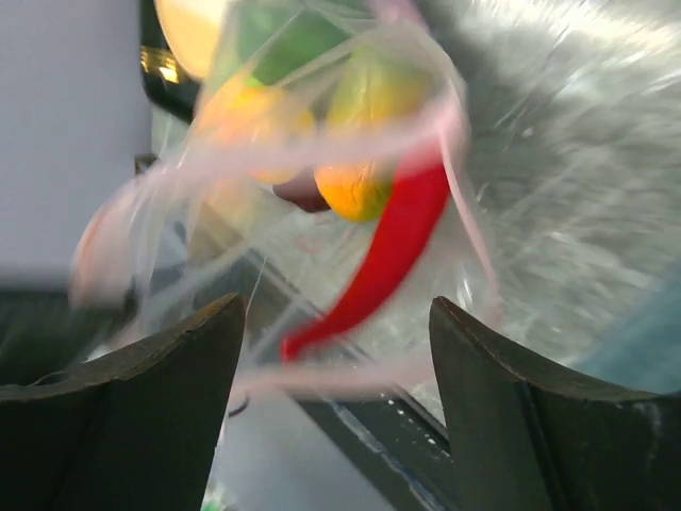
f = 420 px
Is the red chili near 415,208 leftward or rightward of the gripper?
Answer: right
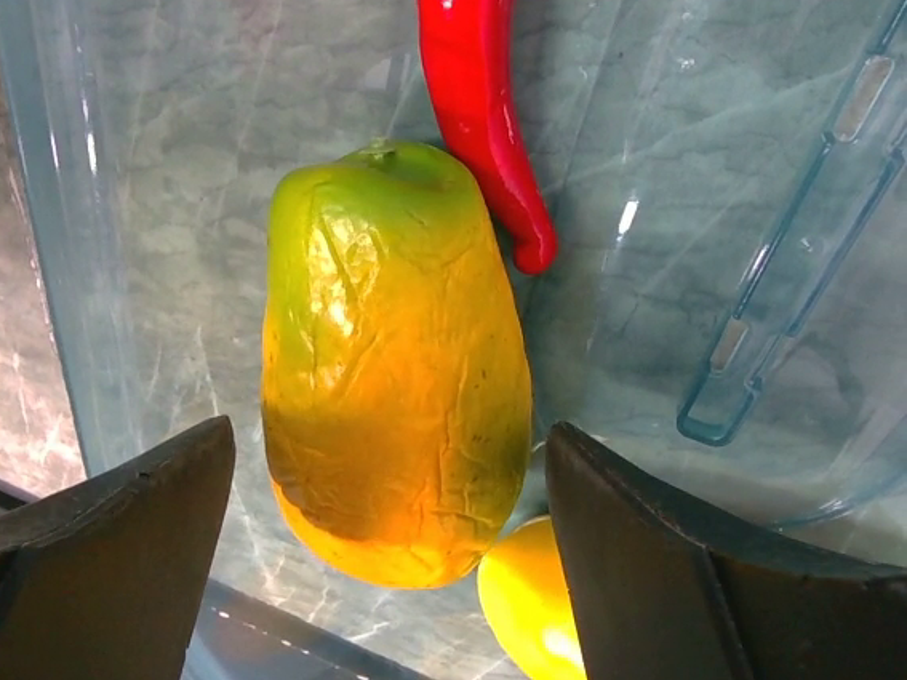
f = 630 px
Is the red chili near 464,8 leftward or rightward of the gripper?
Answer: right
